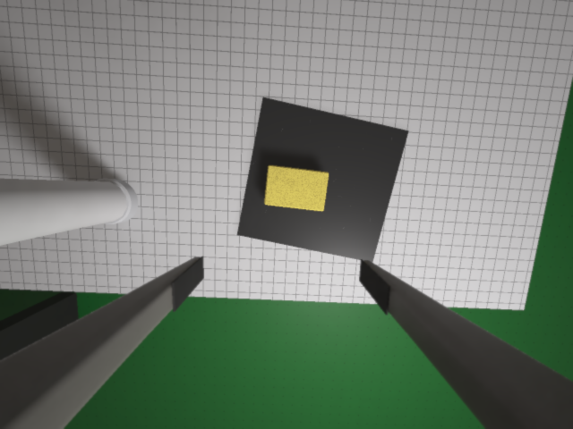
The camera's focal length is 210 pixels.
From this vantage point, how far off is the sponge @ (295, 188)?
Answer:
That's 0.385 m.
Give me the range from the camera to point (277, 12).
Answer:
I'd estimate 0.385 m.
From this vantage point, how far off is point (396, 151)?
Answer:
0.417 m, roughly.
